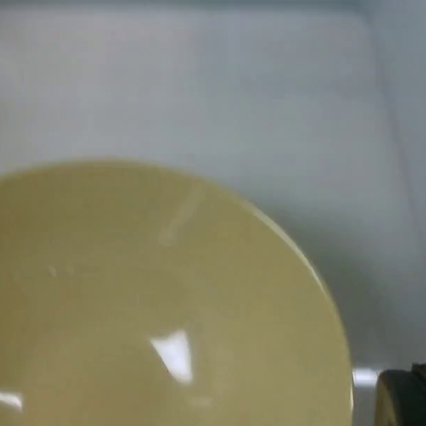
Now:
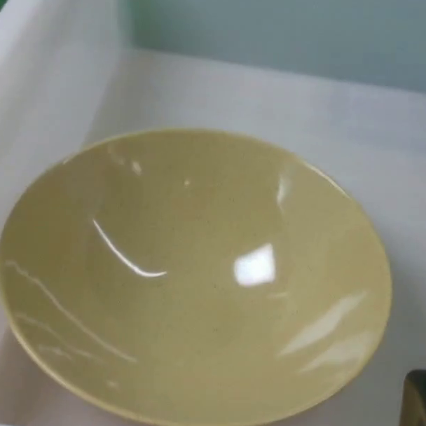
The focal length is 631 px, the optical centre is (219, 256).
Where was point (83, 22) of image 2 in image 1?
out of view
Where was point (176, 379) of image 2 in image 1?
out of view
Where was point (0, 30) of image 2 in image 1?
out of view
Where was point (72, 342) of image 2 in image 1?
out of view
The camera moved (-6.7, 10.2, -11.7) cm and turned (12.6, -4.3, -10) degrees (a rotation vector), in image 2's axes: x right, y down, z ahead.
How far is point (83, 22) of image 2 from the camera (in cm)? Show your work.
Same point in image 1: out of view, so can't triangulate
Estimated depth ≈ 50.0 cm
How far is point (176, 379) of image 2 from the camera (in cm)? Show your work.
Same point in image 1: out of view, so can't triangulate
Estimated depth ≈ 38.1 cm
